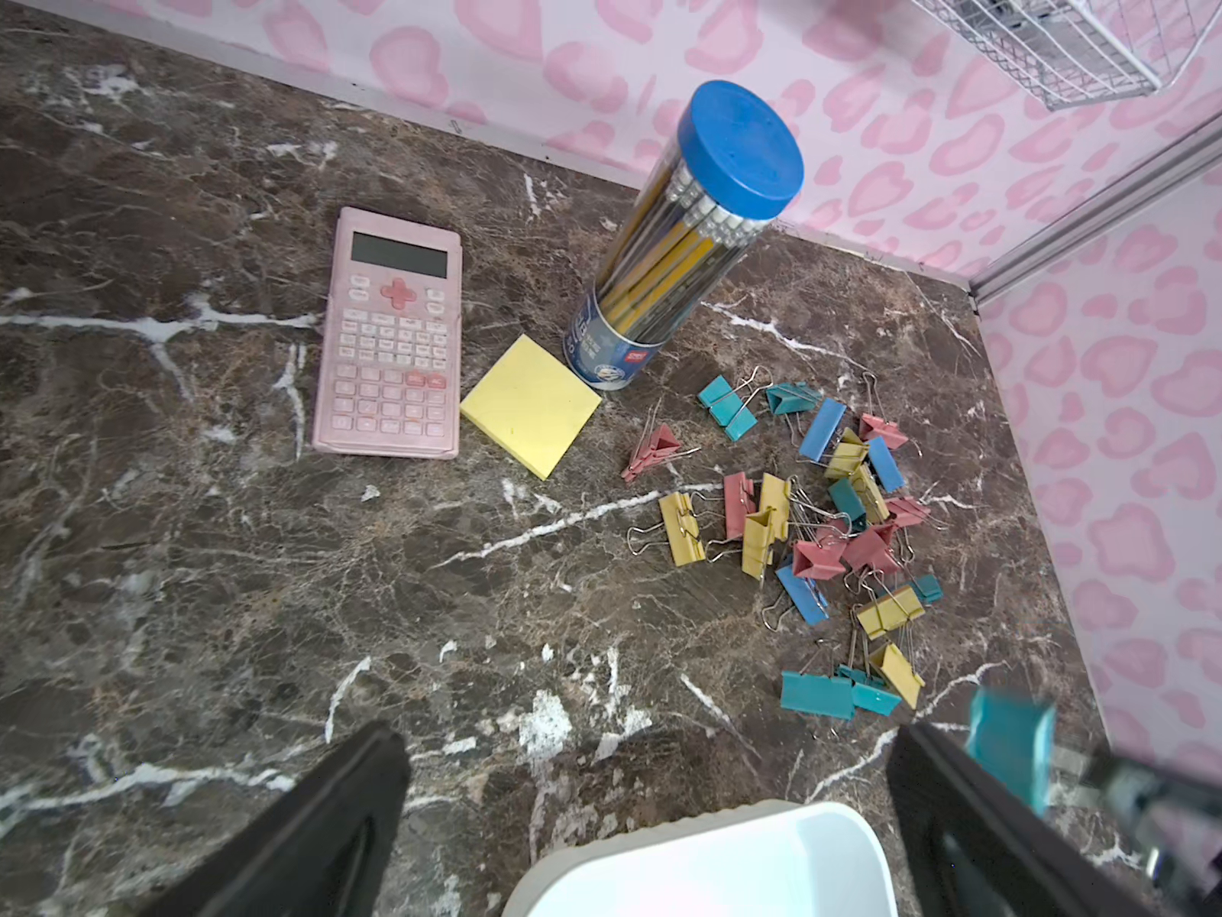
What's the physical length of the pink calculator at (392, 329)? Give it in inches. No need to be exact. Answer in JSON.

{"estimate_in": 6}

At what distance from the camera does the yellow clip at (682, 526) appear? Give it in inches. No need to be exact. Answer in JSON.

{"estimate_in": 15}

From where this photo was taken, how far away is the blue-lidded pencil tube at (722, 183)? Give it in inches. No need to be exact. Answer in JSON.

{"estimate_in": 9}

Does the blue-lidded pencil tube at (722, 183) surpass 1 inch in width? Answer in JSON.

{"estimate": true}

